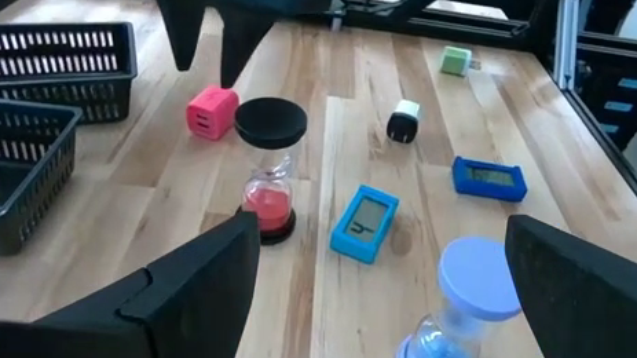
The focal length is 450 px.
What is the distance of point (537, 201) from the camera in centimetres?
40.7

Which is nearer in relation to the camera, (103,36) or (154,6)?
(103,36)

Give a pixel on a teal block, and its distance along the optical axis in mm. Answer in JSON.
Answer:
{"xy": [454, 61], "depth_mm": 571}

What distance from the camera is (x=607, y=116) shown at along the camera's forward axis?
72.6cm

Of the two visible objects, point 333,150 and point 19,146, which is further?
point 333,150

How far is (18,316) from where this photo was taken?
0.907 feet

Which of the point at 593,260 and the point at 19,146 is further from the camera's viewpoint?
the point at 19,146

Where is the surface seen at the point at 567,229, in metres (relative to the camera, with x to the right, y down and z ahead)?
(0.220, 0.044, 0.382)

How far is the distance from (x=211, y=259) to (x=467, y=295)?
5.98 inches

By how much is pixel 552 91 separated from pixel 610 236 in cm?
27.2

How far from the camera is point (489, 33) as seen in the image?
669mm

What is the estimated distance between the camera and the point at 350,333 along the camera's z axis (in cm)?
28.9

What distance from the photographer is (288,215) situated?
338 millimetres

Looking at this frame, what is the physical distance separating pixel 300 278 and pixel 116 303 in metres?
0.257

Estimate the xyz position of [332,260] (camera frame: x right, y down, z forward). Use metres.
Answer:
(0.011, 0.060, 0.331)

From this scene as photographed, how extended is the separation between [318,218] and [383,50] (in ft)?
1.115

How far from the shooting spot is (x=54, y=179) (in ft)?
1.084

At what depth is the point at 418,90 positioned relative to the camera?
53.8 cm

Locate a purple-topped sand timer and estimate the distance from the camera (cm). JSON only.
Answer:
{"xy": [457, 321], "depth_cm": 22.1}
